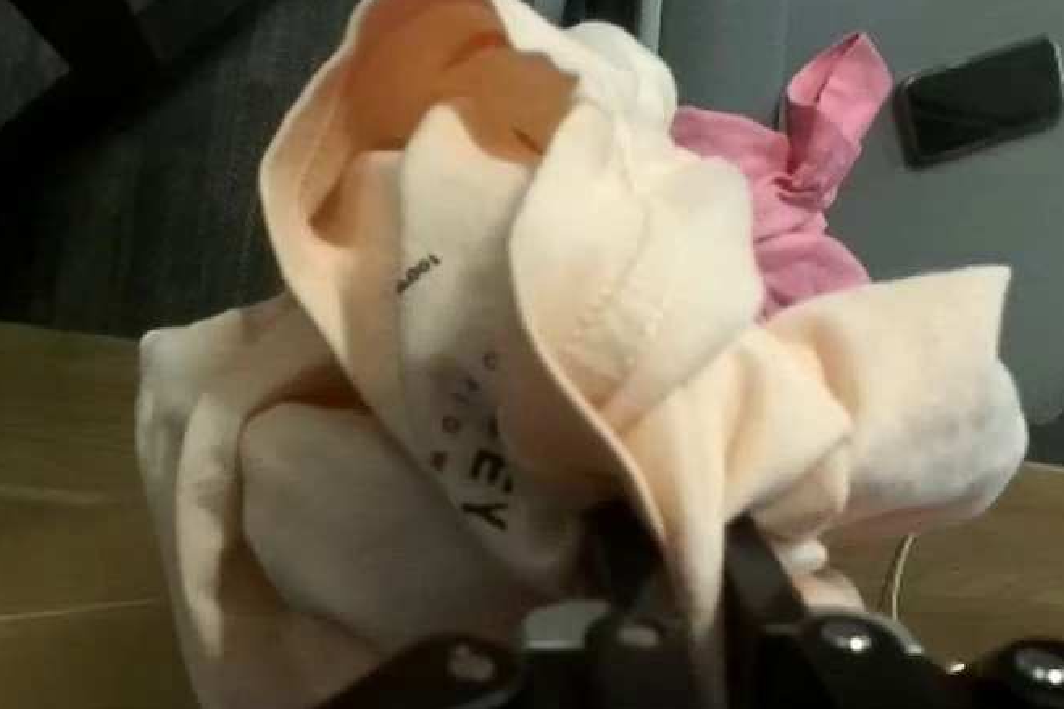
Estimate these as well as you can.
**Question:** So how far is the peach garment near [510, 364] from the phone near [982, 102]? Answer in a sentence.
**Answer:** The Euclidean distance from the peach garment near [510, 364] to the phone near [982, 102] measures 103cm.

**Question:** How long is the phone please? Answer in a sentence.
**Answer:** The maximum extent of the phone is roughly 16cm.

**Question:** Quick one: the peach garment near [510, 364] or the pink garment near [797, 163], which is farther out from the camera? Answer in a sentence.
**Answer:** Of the pink garment near [797, 163] and the peach garment near [510, 364], the more remote from the camera is the pink garment.

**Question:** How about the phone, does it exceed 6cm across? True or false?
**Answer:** true

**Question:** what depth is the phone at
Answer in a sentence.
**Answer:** The phone appears at a camera distance of 104cm.

